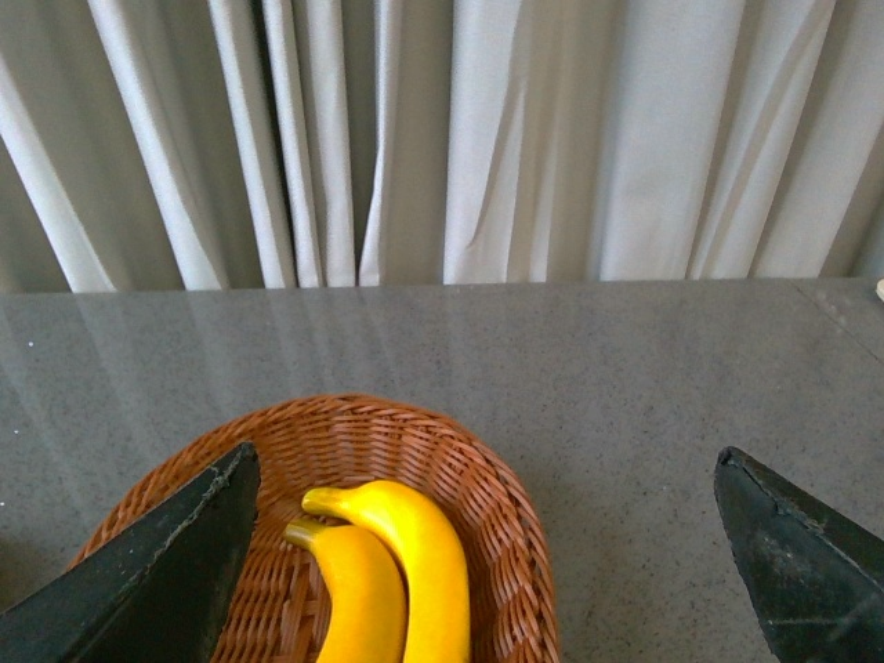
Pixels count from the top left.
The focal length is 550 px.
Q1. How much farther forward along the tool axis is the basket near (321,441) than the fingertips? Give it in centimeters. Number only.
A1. 21.5

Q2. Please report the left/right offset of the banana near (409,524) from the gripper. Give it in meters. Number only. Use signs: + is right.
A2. -0.027

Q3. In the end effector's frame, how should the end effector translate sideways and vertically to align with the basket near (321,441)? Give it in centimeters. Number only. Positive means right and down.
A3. [-9.2, 18.0]

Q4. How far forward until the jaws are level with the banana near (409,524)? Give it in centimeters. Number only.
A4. 14.2

